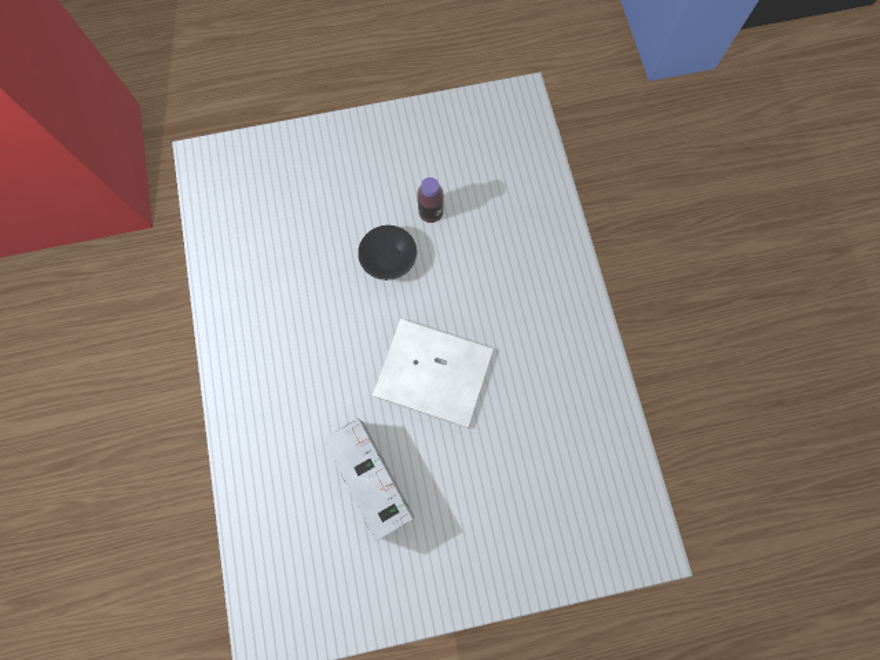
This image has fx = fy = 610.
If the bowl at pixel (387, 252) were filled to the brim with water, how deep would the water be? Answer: Approximately 1 inch.
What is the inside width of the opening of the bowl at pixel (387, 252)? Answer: Approximately 4 inches.
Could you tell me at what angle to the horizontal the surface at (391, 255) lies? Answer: Approximately 1 degree.
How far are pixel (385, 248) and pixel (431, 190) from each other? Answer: Approximately 6 inches.
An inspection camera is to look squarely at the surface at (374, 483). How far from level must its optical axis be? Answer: Approximately 90 degrees.
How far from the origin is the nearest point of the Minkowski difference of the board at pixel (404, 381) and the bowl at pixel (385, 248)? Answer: Approximately 3 inches.
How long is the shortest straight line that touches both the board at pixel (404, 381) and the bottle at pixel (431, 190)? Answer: Approximately 8 inches.
